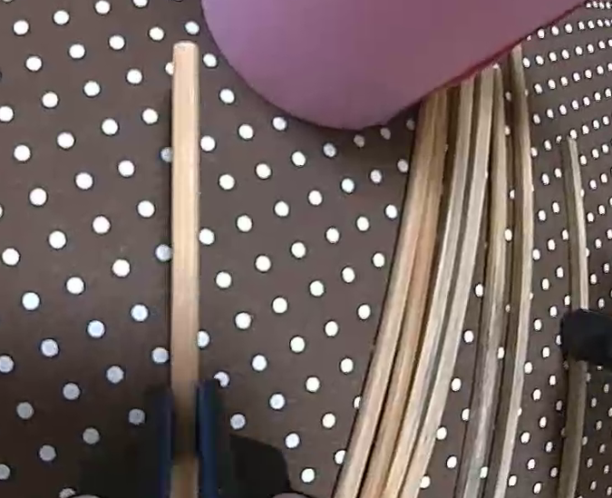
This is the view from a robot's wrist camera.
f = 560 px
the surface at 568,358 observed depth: 21.2 centimeters
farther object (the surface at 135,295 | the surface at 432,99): The surface at 432,99
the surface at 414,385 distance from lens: 16.6 centimeters
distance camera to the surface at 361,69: 13.2 centimeters
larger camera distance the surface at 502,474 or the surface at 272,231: The surface at 502,474
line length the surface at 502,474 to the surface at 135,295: 14.4 centimeters
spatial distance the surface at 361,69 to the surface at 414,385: 9.4 centimeters
